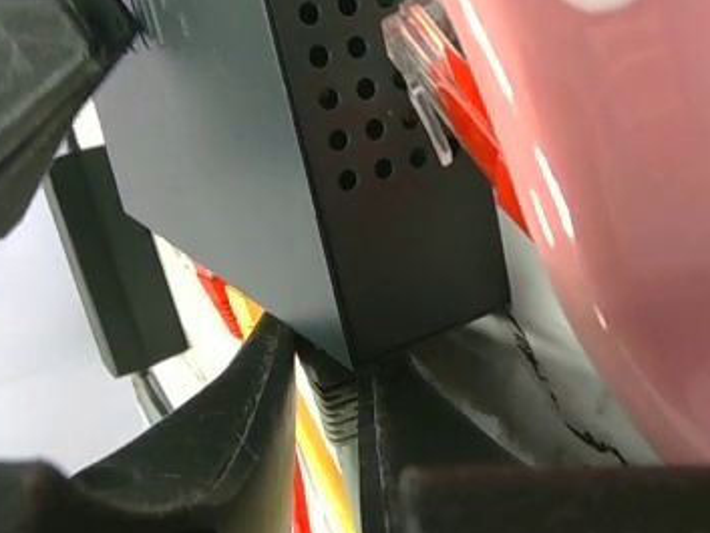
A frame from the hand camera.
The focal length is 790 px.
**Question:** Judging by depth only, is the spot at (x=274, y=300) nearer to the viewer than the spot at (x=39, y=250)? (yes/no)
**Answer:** Yes.

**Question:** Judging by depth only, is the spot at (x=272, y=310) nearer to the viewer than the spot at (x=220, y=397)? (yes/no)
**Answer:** No.

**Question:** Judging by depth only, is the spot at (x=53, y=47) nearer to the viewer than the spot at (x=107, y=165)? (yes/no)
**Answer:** Yes.

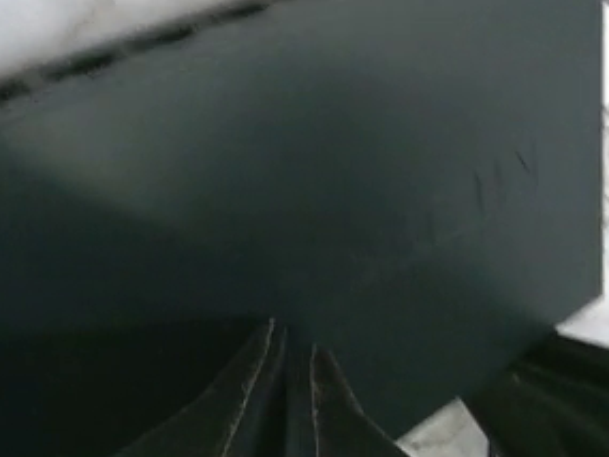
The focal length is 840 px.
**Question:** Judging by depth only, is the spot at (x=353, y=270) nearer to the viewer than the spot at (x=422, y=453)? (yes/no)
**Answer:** Yes.

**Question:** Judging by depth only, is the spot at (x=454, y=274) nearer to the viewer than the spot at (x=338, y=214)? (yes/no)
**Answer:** No.

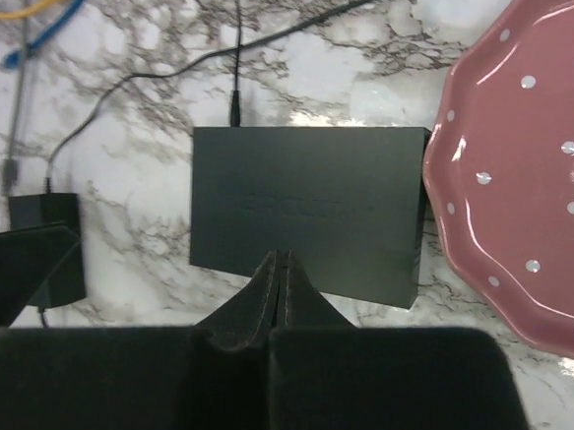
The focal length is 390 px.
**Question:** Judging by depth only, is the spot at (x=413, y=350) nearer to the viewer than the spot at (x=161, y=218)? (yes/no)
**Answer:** Yes.

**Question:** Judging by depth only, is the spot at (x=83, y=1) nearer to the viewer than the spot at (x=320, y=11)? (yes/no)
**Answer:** No.

